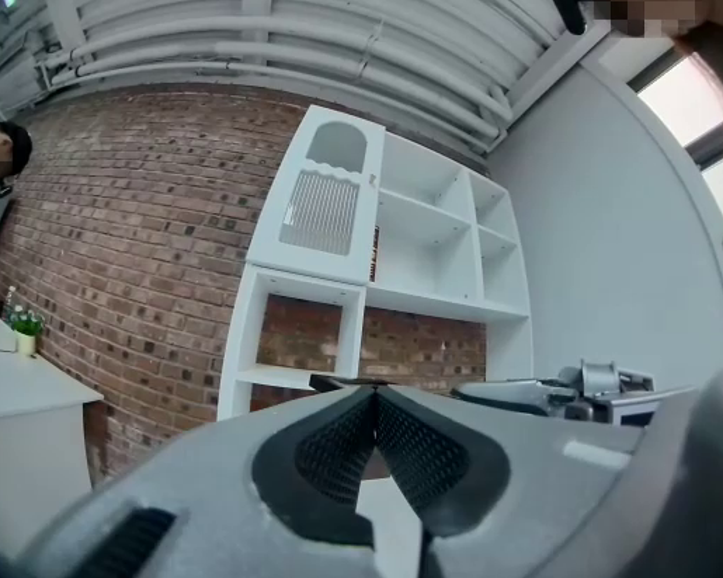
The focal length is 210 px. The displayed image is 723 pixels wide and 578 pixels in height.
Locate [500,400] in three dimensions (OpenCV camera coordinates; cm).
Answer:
(11.1, 9.2, 14.1)

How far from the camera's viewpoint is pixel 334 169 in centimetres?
57.8

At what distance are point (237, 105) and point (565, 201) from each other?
6.348ft

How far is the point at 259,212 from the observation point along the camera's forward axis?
0.812 meters

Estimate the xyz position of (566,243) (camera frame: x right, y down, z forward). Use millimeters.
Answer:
(1059, -232, 810)

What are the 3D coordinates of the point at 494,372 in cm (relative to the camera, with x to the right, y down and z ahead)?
(59.2, 38.0, 81.4)

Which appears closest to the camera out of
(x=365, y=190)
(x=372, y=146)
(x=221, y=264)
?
(x=365, y=190)

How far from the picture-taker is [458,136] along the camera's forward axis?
50.74 inches

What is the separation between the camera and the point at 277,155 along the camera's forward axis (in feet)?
2.951

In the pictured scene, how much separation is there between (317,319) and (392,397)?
71.0 cm

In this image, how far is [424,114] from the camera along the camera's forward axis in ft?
3.611

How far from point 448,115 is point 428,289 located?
1.229 meters

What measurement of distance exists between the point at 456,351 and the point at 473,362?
0.412 ft

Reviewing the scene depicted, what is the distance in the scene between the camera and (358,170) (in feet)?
2.016

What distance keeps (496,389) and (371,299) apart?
53.7cm

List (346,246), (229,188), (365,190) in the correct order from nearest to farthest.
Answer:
1. (346,246)
2. (365,190)
3. (229,188)

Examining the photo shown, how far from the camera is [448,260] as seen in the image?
2.736ft

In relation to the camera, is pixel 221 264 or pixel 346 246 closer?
pixel 346 246

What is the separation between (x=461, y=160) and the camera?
1334 mm

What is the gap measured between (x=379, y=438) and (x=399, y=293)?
0.491 metres

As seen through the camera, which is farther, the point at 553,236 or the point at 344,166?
the point at 553,236

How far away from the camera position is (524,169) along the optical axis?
1.077 metres

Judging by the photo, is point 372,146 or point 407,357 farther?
point 407,357
